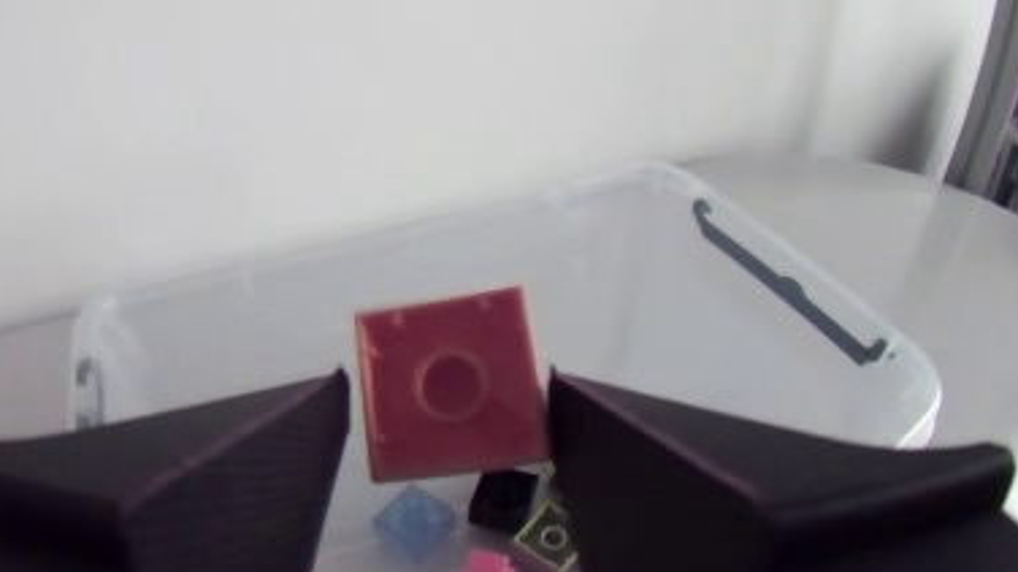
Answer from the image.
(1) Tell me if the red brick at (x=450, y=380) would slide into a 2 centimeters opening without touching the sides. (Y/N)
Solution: N
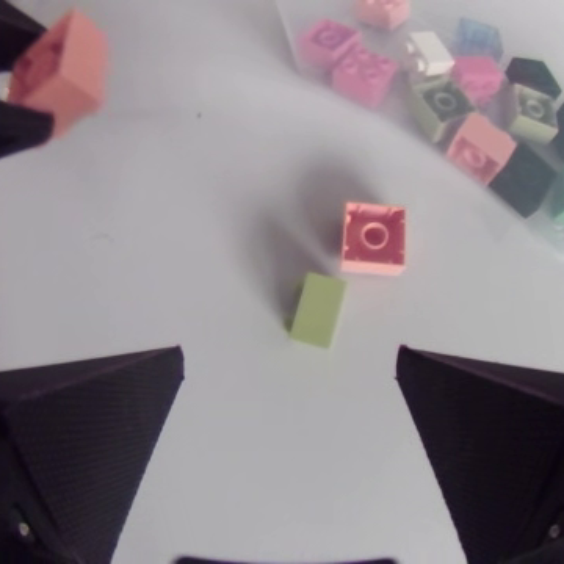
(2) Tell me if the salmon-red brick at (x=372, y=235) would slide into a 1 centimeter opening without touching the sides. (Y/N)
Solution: N
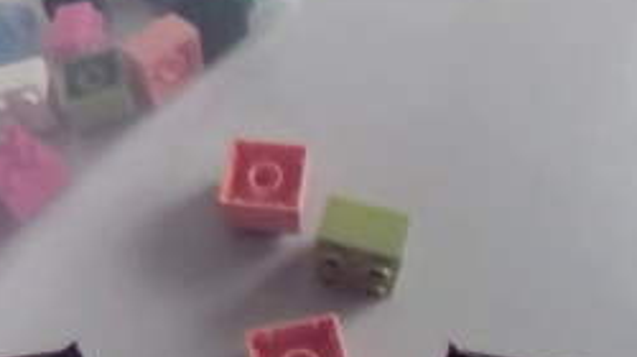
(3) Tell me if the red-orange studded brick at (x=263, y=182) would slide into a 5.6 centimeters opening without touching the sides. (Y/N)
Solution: Y
